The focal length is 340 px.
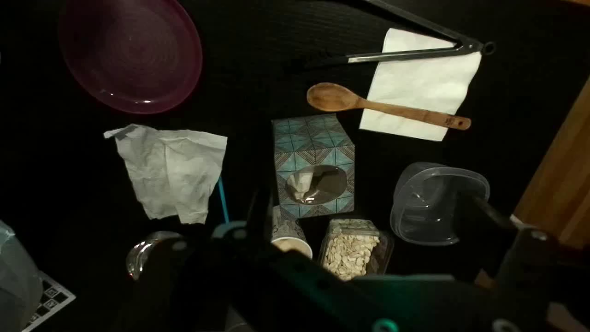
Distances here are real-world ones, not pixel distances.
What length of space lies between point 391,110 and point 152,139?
398mm

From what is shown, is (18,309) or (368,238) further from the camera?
(368,238)

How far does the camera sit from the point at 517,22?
1.745 ft

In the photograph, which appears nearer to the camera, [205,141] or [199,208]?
[205,141]

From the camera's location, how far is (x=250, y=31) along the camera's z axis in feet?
1.624

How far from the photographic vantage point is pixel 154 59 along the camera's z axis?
0.496 m

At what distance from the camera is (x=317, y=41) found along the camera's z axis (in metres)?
0.513

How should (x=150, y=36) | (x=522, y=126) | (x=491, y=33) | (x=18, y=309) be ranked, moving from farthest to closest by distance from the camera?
(x=522, y=126) → (x=491, y=33) → (x=150, y=36) → (x=18, y=309)

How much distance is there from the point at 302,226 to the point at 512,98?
447 millimetres

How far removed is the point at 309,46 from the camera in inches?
20.27

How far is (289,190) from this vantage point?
493 mm

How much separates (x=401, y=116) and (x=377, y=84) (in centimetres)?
7.7

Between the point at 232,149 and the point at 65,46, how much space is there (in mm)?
273

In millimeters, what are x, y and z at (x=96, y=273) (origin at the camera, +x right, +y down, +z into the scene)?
(-401, 212, 675)

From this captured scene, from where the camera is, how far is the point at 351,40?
519 millimetres

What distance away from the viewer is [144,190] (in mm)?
593

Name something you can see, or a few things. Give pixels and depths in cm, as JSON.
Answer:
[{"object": "white napkin", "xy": [419, 83], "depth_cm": 56.1}, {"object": "wooden spoon", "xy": [333, 97], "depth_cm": 55.1}, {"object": "purple plate", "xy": [138, 50], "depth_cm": 48.9}]

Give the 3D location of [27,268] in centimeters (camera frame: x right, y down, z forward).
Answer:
(-32.1, 12.0, 40.3)
